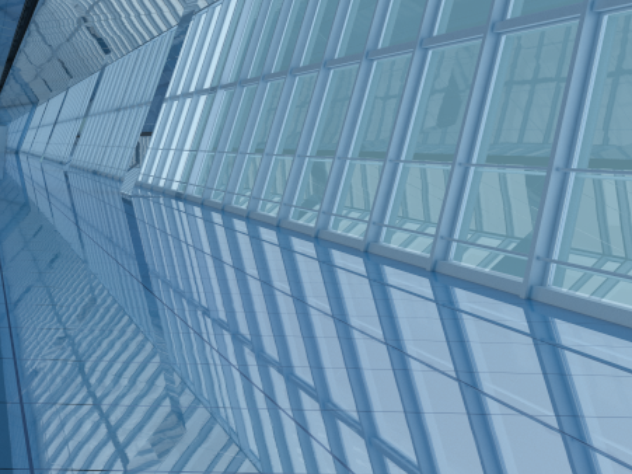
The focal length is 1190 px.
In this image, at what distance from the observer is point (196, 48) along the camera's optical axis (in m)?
25.9

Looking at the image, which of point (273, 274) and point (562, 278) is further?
point (562, 278)

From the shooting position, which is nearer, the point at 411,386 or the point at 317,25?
the point at 411,386

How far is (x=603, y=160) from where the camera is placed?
117 feet

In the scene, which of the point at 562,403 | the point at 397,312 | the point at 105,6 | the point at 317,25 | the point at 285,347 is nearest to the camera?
the point at 562,403

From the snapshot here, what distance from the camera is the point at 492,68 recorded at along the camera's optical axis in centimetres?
1203

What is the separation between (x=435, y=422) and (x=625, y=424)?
0.80m

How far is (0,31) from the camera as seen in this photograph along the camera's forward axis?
1203 inches

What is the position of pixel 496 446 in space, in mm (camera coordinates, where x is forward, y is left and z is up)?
(4894, -613, -665)

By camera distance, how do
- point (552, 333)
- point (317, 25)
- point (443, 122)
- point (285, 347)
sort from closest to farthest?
point (285, 347) < point (552, 333) < point (443, 122) < point (317, 25)

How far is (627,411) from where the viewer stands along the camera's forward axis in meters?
5.76

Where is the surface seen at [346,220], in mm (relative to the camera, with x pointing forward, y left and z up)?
(30114, -722, 392)

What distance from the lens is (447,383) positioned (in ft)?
20.0

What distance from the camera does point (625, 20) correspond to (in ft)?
122

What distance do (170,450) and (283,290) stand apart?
5.08m

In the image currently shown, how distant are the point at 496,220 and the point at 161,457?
2838 centimetres

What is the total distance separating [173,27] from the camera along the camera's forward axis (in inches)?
1424

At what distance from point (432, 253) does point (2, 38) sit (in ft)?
76.0

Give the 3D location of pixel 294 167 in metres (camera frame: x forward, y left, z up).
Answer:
(17.80, 0.27, 0.92)

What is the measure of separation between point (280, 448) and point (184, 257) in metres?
7.31

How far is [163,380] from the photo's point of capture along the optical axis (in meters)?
5.65

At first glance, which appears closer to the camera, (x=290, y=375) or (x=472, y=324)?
(x=290, y=375)

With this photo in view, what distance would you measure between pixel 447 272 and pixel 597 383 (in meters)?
5.31
